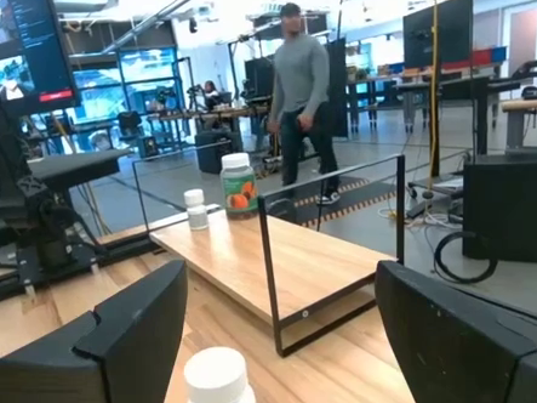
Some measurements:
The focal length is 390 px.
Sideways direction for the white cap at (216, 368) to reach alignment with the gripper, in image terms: right.
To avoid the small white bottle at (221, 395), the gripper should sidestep right.
